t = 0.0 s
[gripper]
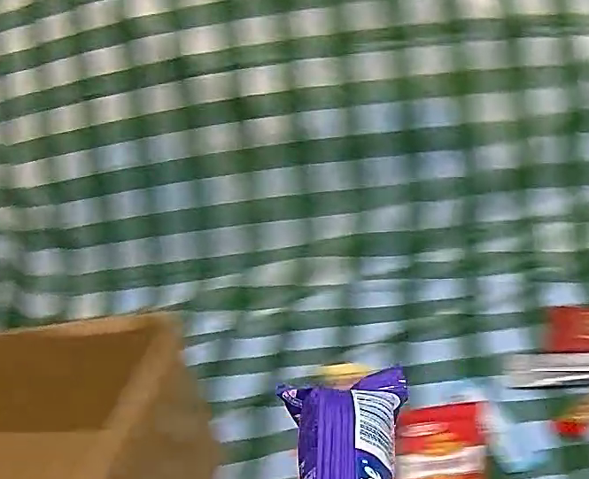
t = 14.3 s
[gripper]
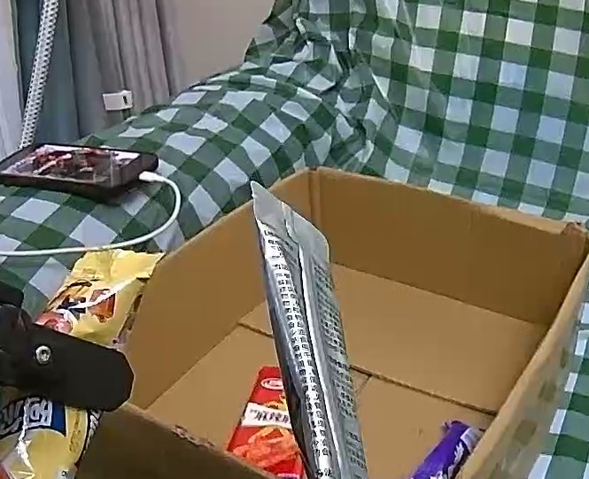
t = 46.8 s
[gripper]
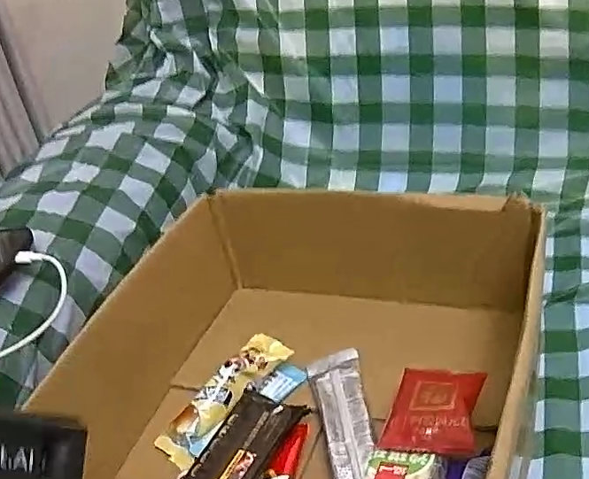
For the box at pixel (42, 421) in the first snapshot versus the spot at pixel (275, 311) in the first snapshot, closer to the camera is the box at pixel (42, 421) in the first snapshot.
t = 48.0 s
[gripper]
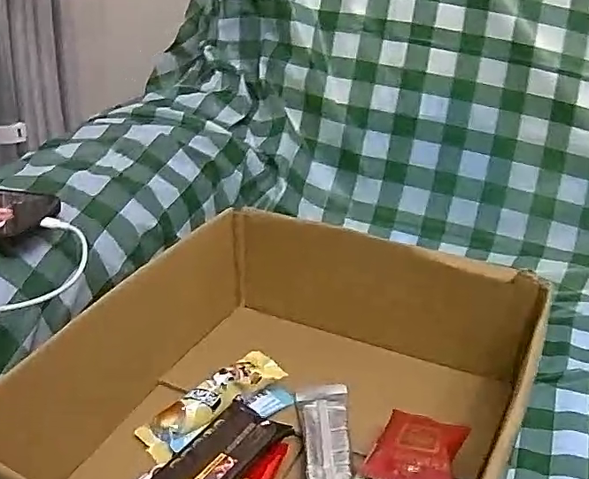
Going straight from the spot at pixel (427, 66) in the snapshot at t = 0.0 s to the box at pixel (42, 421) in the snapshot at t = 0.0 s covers 52.2 centimetres.
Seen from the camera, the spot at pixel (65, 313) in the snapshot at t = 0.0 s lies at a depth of 77.3 centimetres.
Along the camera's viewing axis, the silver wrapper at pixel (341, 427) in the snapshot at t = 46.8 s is 43.4 centimetres out.
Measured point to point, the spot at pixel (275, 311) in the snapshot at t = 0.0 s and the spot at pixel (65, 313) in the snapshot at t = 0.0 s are 27.6 centimetres apart.
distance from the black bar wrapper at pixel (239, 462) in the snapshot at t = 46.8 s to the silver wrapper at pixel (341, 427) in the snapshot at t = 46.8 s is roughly 7.5 centimetres
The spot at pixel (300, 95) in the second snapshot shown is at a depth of 82.4 centimetres.
